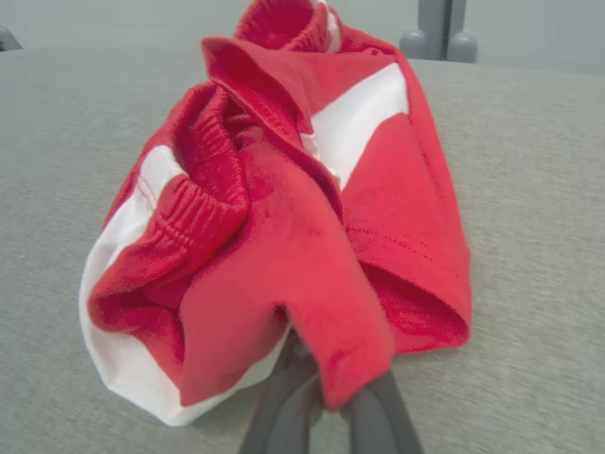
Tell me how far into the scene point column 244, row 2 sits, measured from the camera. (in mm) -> The depth is 661 millimetres.
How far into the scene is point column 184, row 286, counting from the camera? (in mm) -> Approximately 120 millimetres.
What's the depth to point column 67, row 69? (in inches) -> It's about 16.2 inches away.
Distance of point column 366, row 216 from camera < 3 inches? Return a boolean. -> False
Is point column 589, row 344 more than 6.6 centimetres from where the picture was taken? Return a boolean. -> True
